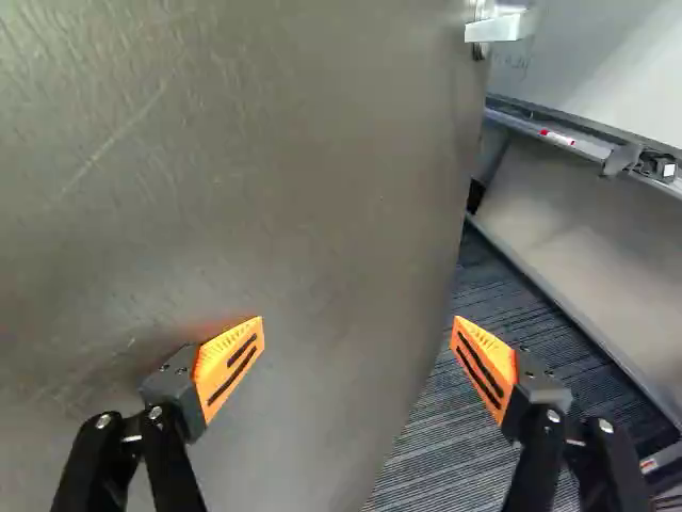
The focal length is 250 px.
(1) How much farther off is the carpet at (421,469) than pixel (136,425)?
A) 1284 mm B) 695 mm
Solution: B)
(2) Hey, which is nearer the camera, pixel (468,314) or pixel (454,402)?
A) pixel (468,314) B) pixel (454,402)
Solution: B)
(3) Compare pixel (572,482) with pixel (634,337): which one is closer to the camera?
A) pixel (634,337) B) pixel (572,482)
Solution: B)
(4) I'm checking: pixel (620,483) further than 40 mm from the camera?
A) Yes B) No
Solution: A)
